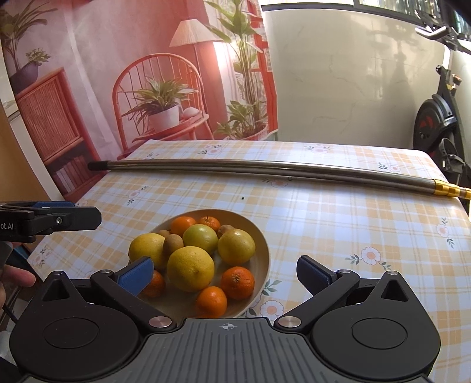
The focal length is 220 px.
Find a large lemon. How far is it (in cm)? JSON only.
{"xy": [190, 266], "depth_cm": 23.0}
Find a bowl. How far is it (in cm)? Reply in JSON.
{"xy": [175, 303], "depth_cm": 25.2}
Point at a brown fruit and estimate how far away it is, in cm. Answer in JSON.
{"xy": [174, 242], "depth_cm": 27.1}
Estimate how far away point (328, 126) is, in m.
1.297
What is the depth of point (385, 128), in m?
1.126
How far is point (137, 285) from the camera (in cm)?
10.5
